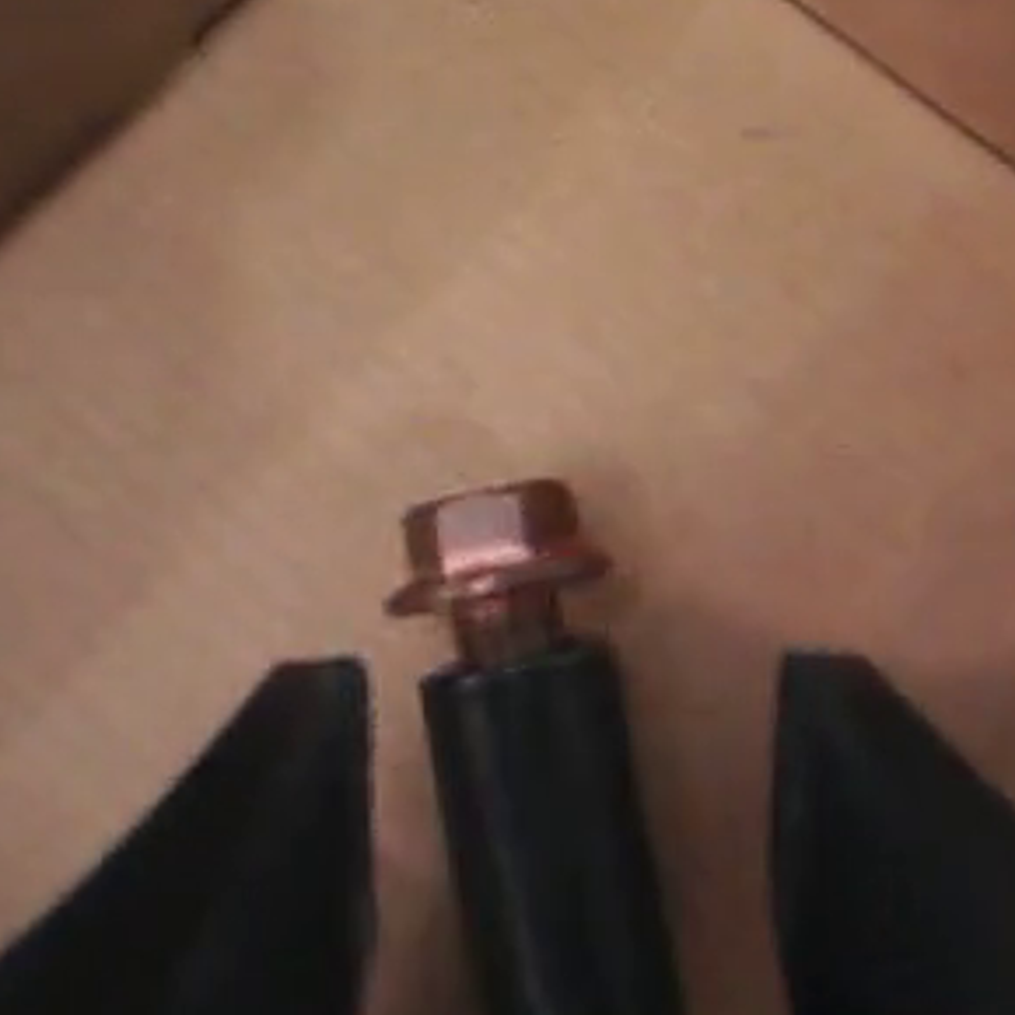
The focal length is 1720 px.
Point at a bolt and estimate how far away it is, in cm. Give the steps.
Position in the image: (498, 547)
Edge pixels: (391, 596), (600, 551)
Size in the image = sqrt((600 - 391)^2 + (596 - 551)^2) = 214 px
True size: about 2.1 cm
Depth = focal length * true size / size in the image = 1720 * 2.1 / 214 = 16.9 cm
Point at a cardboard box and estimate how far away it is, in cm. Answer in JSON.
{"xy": [467, 29], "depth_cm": 20.9}
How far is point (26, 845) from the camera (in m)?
0.175
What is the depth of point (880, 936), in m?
0.085
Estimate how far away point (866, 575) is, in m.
0.188
